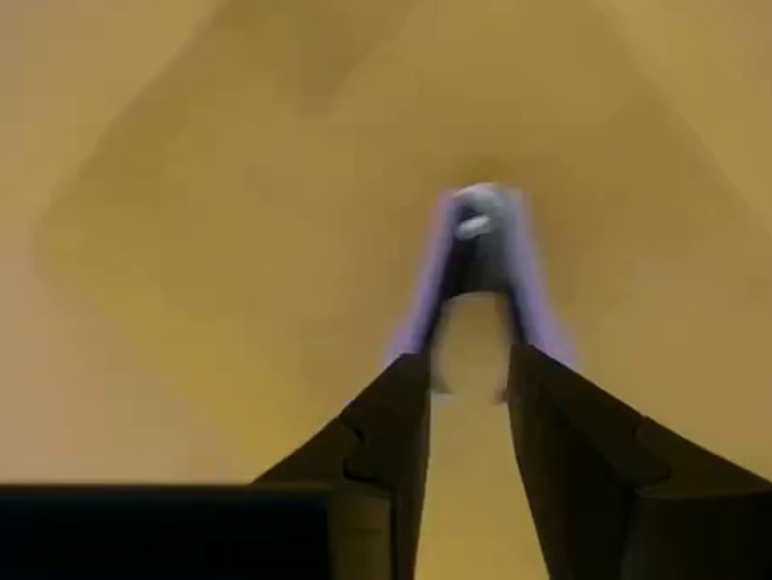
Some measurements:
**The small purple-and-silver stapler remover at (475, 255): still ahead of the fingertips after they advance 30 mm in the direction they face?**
Yes

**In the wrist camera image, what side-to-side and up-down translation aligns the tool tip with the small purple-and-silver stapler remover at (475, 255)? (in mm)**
right by 6; up by 6

